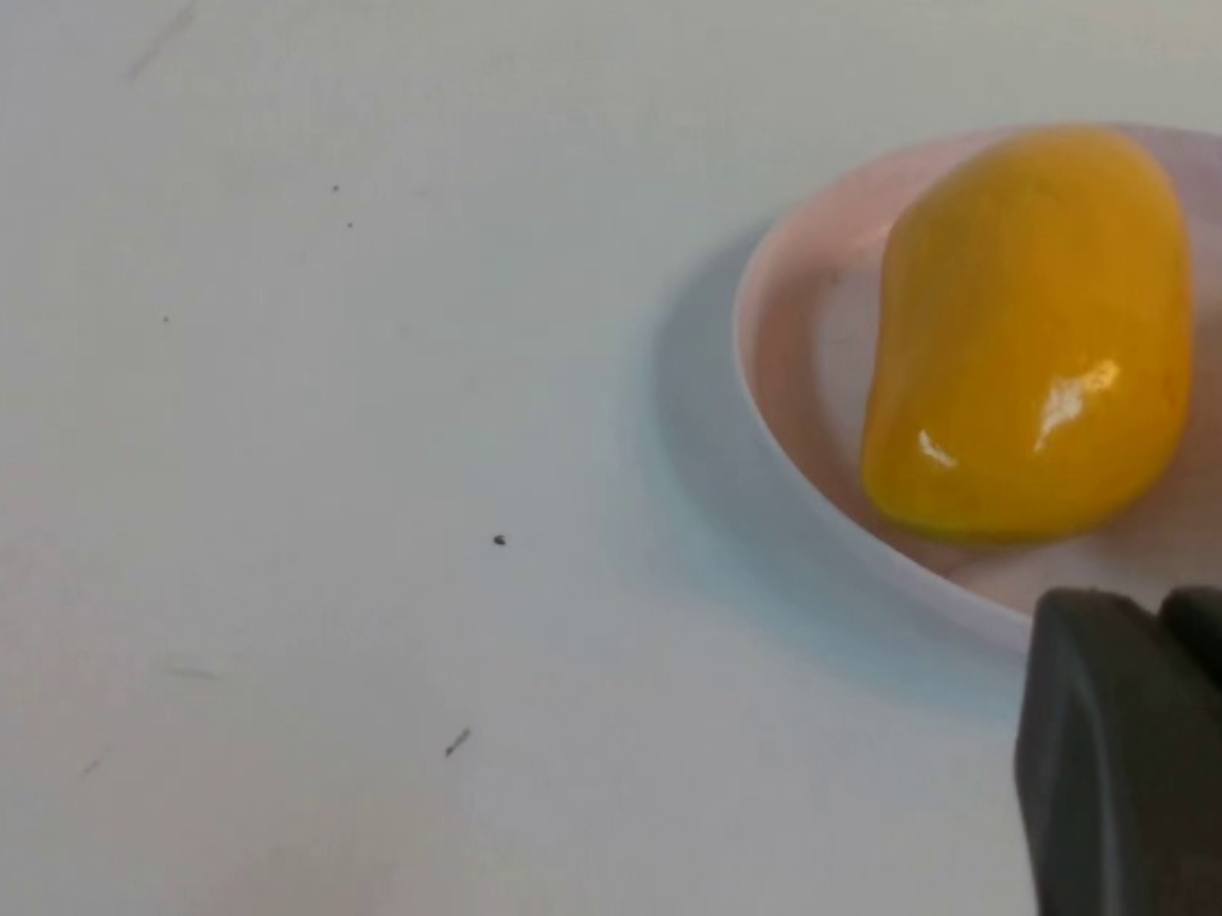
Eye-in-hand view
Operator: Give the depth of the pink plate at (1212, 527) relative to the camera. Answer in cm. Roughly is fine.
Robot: About 28 cm
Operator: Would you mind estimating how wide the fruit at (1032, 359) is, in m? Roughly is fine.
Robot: About 0.06 m
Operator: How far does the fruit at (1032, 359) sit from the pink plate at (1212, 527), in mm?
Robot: About 70 mm
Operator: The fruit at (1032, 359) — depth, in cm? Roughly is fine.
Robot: About 25 cm
